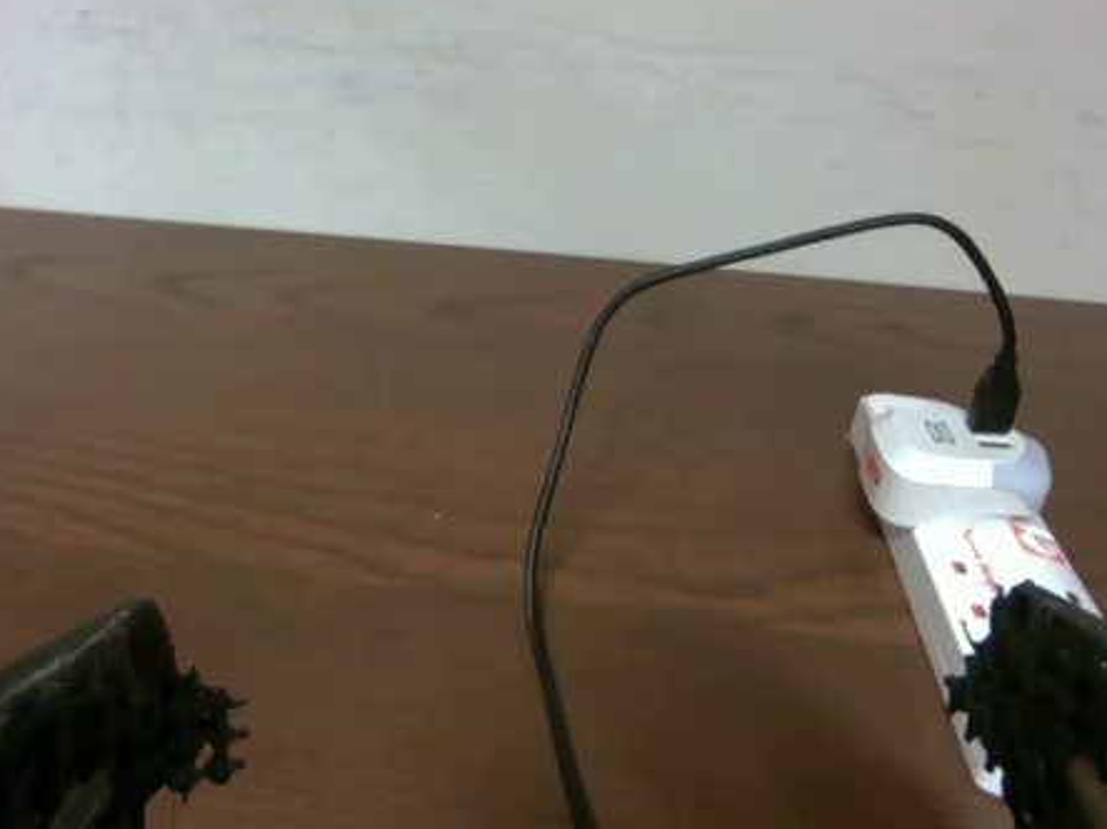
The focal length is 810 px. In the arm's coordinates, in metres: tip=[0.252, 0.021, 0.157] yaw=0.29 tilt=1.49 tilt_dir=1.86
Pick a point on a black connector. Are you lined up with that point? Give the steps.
Black connector: at (993, 408)
Where the gripper would land if lowered vertically: below the picture
Gap right in the picture ≈ 0.177 m
Gap up in the picture ≈ 0.220 m
Picture right, in the arm's axes = (cos(yaw), sin(yaw)) = (cos(0.29), sin(0.29)) = (0.958, 0.286)
Picture up, in the arm's axes = (-sin(yaw), cos(yaw)) = (-0.286, 0.958)
Move = gap right × picture right + gap up × picture up = 0.177 × (0.958, 0.286) + 0.220 × (-0.286, 0.958) = (0.107, 0.261) m
Target = tip + move = (0.252, 0.021) + (0.107, 0.261) = (0.359, 0.282) m
Length of the move = √(0.107² + 0.261²) = 0.282 m
Lined up (within 0.02 m)? 0.282 ≥ 0.02, so no
